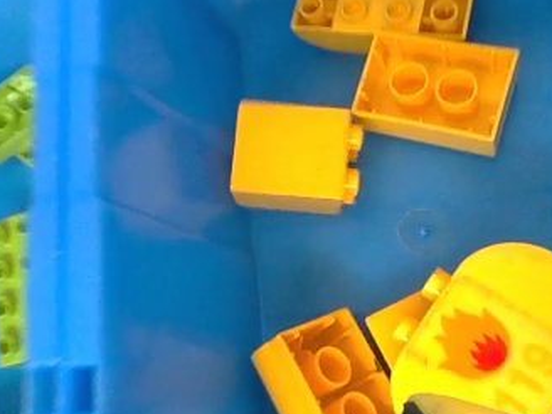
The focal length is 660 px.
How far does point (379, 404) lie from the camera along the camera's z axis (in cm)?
21.7

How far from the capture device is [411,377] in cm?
18.7

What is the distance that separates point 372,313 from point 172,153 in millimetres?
93

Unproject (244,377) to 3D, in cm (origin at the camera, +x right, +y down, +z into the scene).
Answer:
(-1.1, 5.9, 23.2)

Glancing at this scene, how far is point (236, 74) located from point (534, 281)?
0.14 meters

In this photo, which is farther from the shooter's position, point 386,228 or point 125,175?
point 386,228

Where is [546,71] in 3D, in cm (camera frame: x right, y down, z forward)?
(9.3, -4.8, 24.1)

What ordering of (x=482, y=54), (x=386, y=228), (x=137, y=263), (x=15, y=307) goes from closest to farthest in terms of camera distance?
(x=137, y=263) < (x=482, y=54) < (x=386, y=228) < (x=15, y=307)

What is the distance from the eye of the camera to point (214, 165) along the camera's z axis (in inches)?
9.29

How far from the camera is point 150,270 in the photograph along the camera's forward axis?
181 mm

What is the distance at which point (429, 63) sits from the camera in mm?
233

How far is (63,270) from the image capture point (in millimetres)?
159

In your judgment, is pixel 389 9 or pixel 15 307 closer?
pixel 389 9

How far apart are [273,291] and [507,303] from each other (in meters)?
0.09

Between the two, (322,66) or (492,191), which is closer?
(492,191)

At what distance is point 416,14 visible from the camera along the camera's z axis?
23.8cm

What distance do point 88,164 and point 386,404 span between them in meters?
0.12

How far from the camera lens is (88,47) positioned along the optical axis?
171 millimetres

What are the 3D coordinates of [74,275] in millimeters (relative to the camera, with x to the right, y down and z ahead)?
(-49, 17, 158)

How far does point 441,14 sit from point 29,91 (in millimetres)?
184

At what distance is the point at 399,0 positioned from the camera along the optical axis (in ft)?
0.79

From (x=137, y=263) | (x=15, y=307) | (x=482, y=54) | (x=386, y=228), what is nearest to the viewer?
(x=137, y=263)
